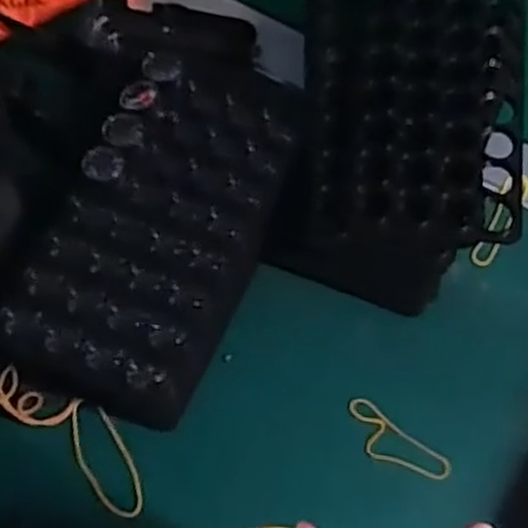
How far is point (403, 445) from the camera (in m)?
0.464
